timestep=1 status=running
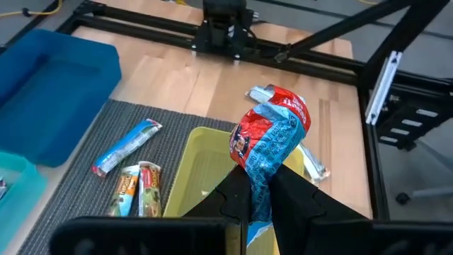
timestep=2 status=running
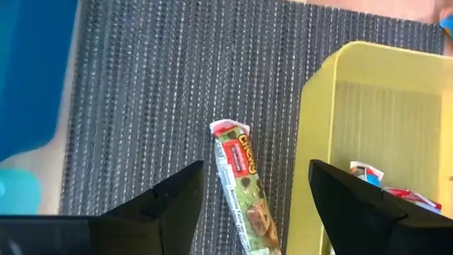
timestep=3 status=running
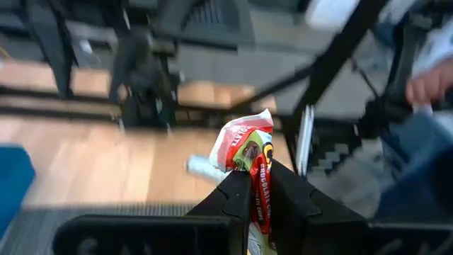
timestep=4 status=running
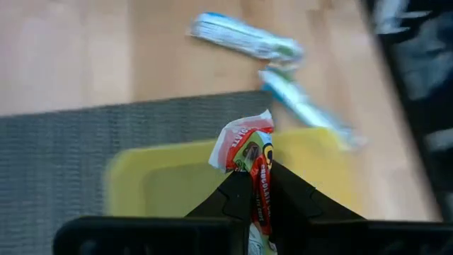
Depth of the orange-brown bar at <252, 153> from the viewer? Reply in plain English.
0.097 metres, roughly.

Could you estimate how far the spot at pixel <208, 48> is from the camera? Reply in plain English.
0.263 metres.

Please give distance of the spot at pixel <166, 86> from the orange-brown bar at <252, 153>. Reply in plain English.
My estimate is 0.172 metres.

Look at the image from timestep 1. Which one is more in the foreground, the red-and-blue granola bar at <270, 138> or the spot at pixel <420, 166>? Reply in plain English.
It's the red-and-blue granola bar at <270, 138>.

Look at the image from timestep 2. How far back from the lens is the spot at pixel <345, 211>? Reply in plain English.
Roughly 0.074 metres from the viewpoint.

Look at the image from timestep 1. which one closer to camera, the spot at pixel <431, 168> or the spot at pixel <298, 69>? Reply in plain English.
The spot at pixel <298, 69> is closest.

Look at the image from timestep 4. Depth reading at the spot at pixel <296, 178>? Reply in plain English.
Estimated at 0.083 metres.

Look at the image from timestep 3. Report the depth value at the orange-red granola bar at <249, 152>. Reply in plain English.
Roughly 0.100 metres from the viewpoint.

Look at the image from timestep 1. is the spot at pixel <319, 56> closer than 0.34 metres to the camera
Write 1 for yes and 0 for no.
0

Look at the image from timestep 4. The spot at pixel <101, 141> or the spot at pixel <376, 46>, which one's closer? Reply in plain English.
The spot at pixel <101, 141>, I think.

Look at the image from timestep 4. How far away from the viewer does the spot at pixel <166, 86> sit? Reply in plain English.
That's 0.241 metres.

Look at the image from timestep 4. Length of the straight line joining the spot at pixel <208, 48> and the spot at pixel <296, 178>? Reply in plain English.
Around 0.217 metres.

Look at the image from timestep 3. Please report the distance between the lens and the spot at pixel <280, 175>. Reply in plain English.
Roughly 0.084 metres.

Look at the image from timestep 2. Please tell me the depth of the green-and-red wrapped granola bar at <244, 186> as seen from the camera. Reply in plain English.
It's about 0.182 metres away.

